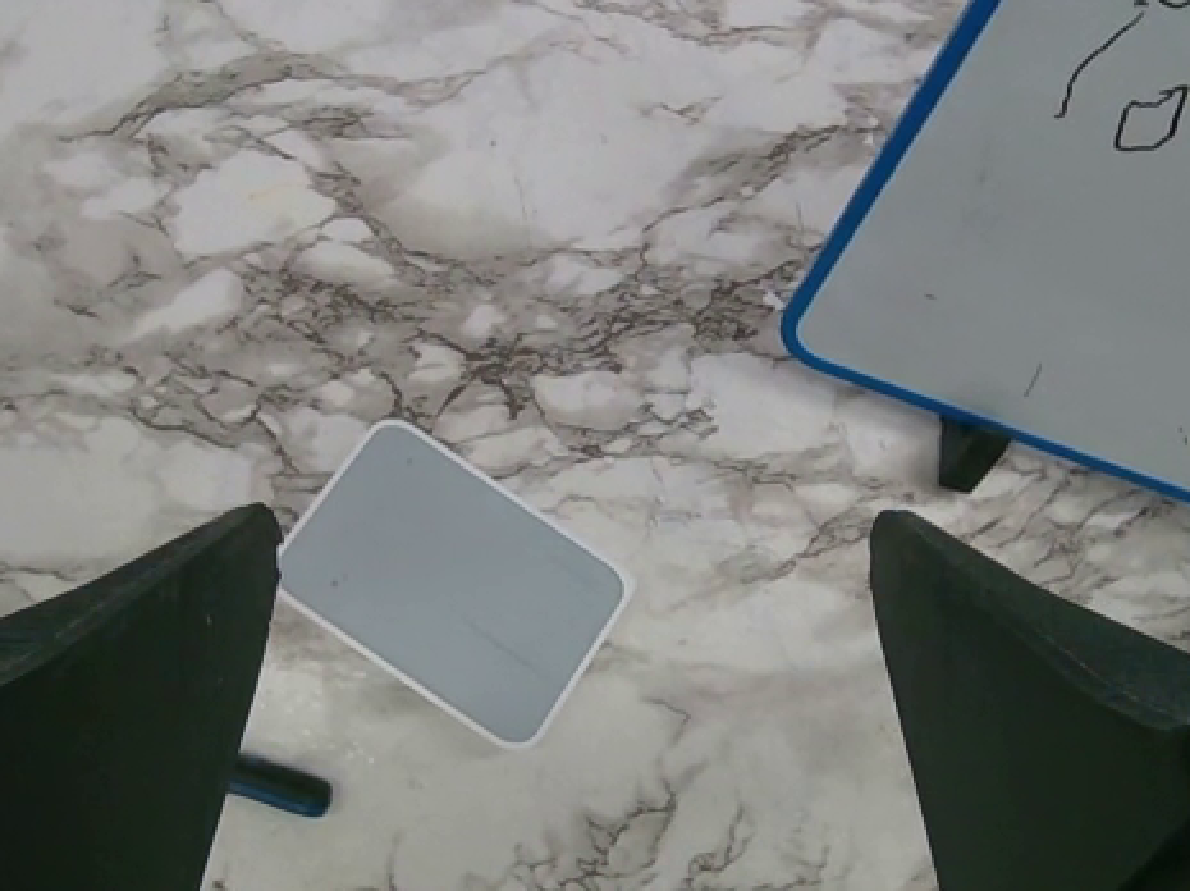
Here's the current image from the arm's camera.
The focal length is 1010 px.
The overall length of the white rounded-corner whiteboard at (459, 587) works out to 103 mm.
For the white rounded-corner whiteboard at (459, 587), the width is 68 mm.
